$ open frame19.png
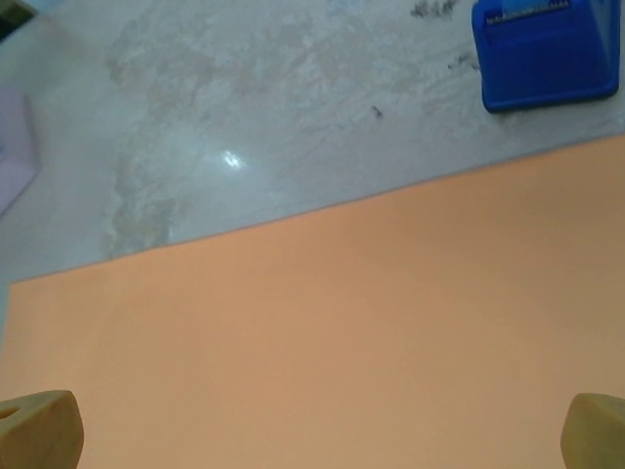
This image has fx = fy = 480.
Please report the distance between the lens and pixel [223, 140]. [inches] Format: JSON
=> {"answer_in": 14.5}
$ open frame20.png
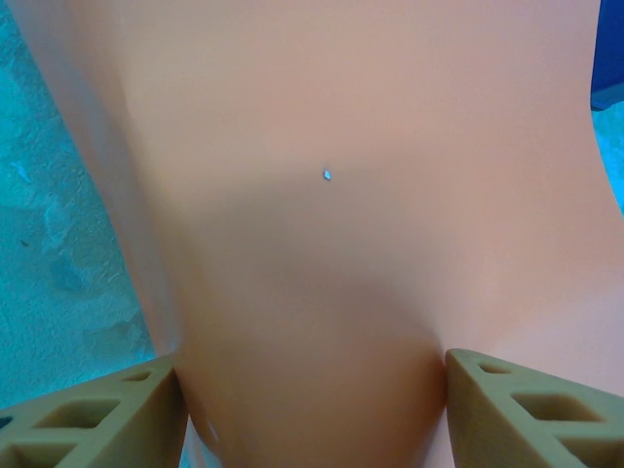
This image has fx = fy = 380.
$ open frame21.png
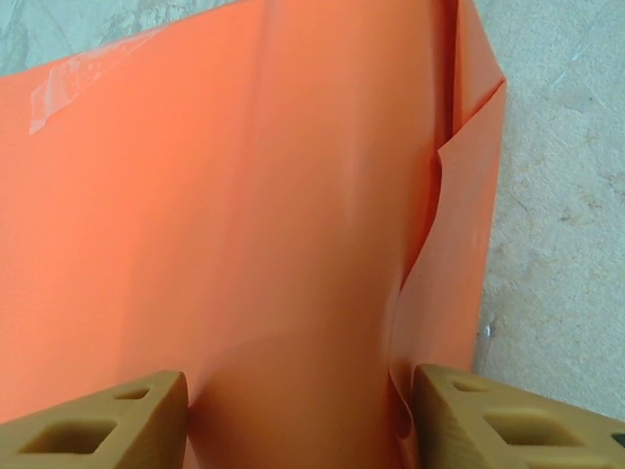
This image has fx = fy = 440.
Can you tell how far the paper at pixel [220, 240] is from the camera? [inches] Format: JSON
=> {"answer_in": 3.9}
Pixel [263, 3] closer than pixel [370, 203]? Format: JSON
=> {"answer": false}
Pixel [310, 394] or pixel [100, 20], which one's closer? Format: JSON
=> {"answer": "pixel [310, 394]"}
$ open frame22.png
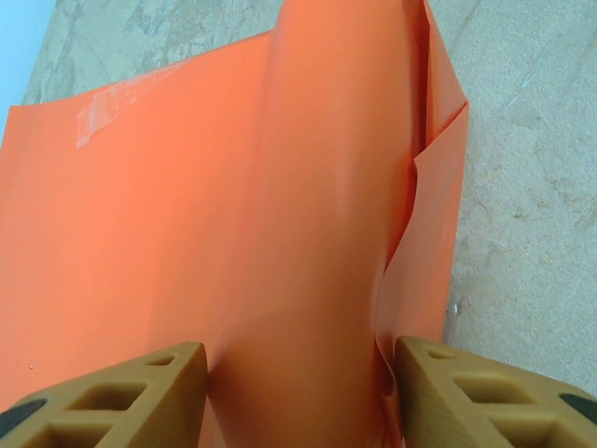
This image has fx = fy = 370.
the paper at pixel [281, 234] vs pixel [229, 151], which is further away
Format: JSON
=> {"answer": "pixel [229, 151]"}
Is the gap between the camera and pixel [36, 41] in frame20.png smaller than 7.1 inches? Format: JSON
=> {"answer": true}
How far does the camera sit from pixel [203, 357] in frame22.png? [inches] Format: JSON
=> {"answer_in": 3.5}
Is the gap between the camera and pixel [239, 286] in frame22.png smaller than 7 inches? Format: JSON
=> {"answer": true}
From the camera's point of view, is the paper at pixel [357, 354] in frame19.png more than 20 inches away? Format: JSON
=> {"answer": false}
